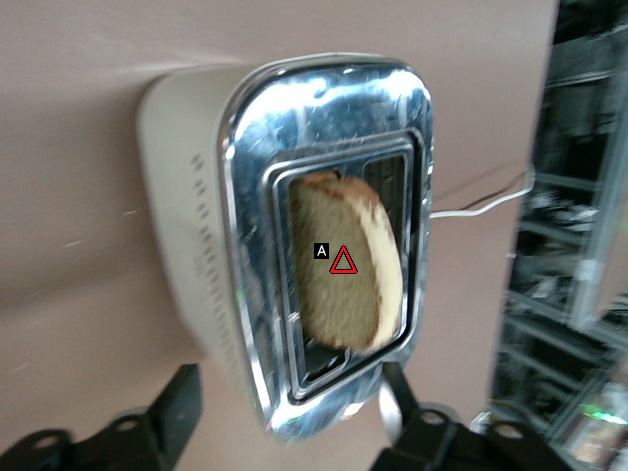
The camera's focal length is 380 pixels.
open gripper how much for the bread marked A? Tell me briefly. 57 millimeters
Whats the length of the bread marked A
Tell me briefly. close to 102 millimeters
